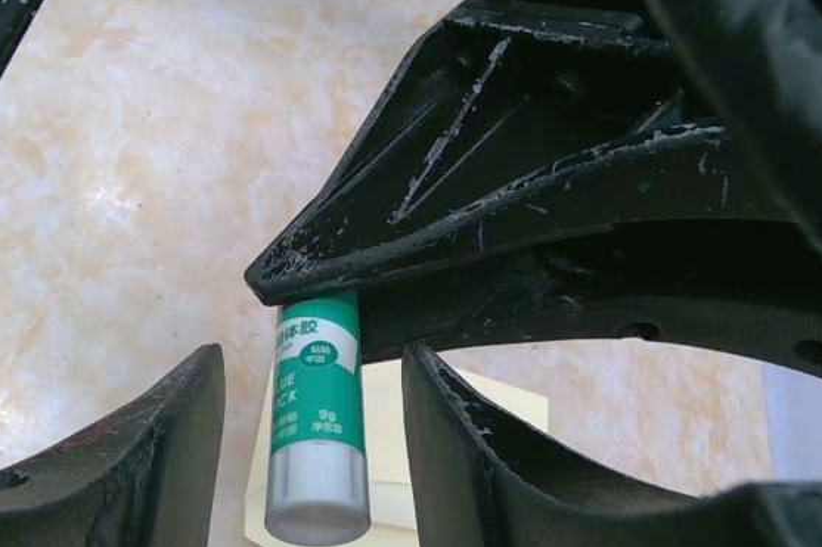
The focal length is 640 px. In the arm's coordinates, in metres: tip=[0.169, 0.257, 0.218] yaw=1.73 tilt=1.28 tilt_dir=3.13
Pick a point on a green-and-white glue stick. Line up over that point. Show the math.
Green-and-white glue stick: pixel (313, 434)
Spot straight below the gripper: (314, 362)
Gap right in the image ≈ -0.012 m
Gap up in the image ≈ -0.020 m
Image right, in the arm's axes = (cos(yaw), sin(yaw)) = (cos(1.73), sin(1.73)) = (-0.159, 0.987)
Image up, in the arm's axes = (-sin(yaw), cos(yaw)) = (-0.987, -0.159)
Move = gap right × image right + gap up × image up = -0.012 × (-0.159, 0.987) + (-0.020) × (-0.987, -0.159) = (0.022, -0.009) m
Target = tip + move = (0.169, 0.257) + (0.022, -0.009) = (0.191, 0.248) m
Distance to move = √(0.022² + (-0.009)²) = 0.024 m
Lined up already (within 0.02 m)? 0.024 ≥ 0.02, so no
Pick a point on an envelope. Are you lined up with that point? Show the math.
Envelope: pixel (388, 425)
Spot straight below the gripper: (314, 362)
Gap right in the image ≈ 0.169 m
Gap up in the image ≈ 0.020 m (measured in the arm's xy plane; from this camera angle, the point appears below the landing spot)
Image right, in the arm's axes = (cos(yaw), sin(yaw)) = (cos(1.73), sin(1.73)) = (-0.159, 0.987)
Image up, in the arm's axes = (-sin(yaw), cos(yaw)) = (-0.987, -0.159)
Move = gap right × image right + gap up × image up = 0.169 × (-0.159, 0.987) + 0.020 × (-0.987, -0.159) = (-0.047, 0.164) m
Target = tip + move = (0.169, 0.257) + (-0.047, 0.164) = (0.122, 0.421) m
Distance to move = √((-0.047)² + 0.164²) = 0.171 m
Lined up (within 0.02 m)? 0.171 ≥ 0.02, so no
